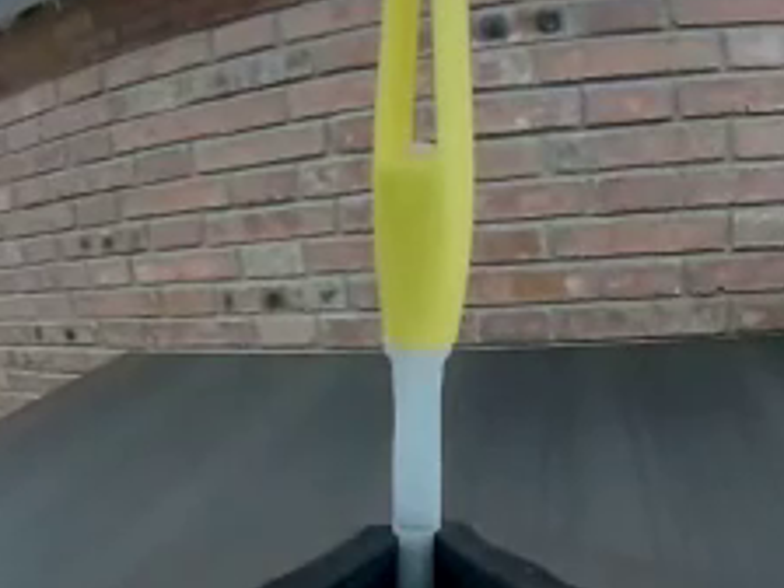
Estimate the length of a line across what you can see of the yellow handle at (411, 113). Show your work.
True size ≈ 1.8 cm
Endpoints: (376, 113), (470, 113)
Apparent size = 470 - 376 = 94 px
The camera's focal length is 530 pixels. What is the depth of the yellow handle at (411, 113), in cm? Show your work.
Depth = focal length × true size / apparent size = 530 × 1.8 / 94 = 10.1 cm
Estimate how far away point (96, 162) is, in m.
0.85
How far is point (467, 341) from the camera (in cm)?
75.3
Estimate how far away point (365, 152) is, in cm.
73.6
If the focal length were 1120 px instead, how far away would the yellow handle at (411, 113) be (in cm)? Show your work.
Depth = focal length × true size / apparent size = 1120 × 1.8 / 94 = 21.4 cm
